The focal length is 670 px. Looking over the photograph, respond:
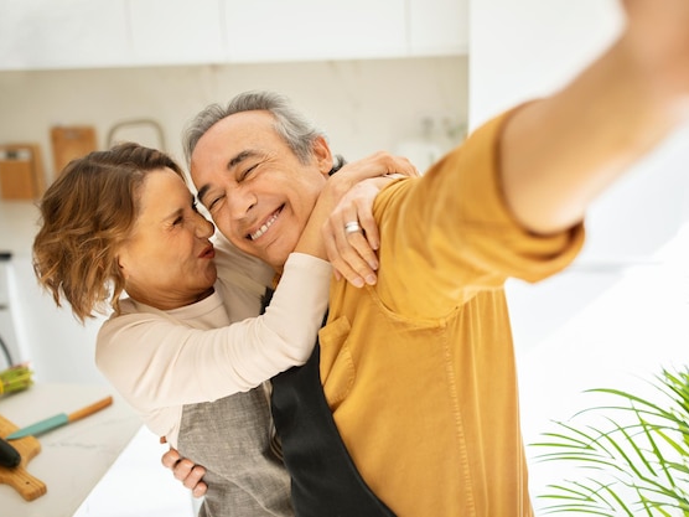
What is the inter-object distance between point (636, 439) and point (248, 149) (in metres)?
2.38

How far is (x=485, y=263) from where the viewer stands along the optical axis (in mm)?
520

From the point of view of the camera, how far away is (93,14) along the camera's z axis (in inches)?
114

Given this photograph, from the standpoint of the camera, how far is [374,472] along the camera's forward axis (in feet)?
2.94

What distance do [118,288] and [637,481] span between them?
2.37m

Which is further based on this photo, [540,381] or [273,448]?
[540,381]

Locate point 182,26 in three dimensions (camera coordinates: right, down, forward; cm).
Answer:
(-68, -98, 283)

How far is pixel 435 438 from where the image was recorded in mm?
853

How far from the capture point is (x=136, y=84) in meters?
3.52

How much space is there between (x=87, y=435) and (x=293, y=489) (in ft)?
2.27

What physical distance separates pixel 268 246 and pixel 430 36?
1.82 meters

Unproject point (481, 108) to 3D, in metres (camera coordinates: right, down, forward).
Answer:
(0.50, -0.55, 2.45)

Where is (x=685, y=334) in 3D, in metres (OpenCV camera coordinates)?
(1.29, 0.29, 2.51)

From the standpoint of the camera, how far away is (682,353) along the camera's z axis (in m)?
2.51

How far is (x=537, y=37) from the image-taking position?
233cm

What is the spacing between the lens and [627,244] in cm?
249

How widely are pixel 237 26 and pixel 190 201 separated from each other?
5.96 feet

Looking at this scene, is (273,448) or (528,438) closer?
(273,448)

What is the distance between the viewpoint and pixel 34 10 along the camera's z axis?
2957 mm

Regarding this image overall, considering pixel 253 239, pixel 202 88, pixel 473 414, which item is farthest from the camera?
pixel 202 88

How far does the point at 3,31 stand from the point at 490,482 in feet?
9.96

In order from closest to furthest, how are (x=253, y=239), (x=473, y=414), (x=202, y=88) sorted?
(x=473, y=414), (x=253, y=239), (x=202, y=88)

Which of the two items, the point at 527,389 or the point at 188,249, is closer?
the point at 188,249
